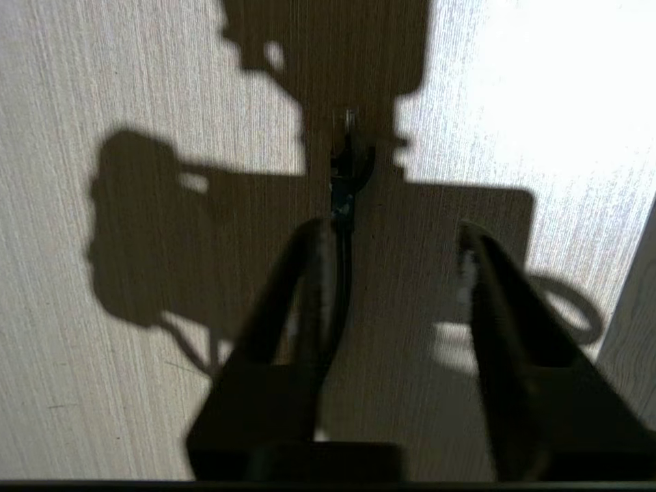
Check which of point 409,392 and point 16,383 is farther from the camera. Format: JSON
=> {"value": "point 16,383"}
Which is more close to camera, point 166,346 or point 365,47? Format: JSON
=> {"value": "point 365,47"}
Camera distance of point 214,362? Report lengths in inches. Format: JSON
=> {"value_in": 8.4}
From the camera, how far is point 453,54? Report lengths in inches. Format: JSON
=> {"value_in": 5.1}
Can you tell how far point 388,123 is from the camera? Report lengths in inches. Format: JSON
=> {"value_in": 5.6}
